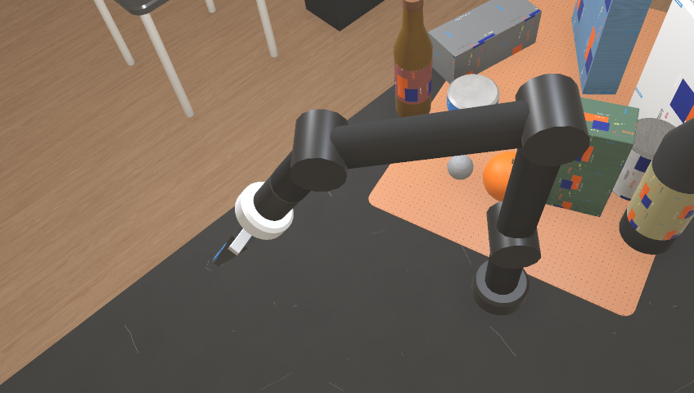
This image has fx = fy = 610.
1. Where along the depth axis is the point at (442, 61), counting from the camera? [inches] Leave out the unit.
41.5
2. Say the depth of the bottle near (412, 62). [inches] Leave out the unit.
36.3
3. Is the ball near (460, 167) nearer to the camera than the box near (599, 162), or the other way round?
box
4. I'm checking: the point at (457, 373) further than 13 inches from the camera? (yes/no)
yes
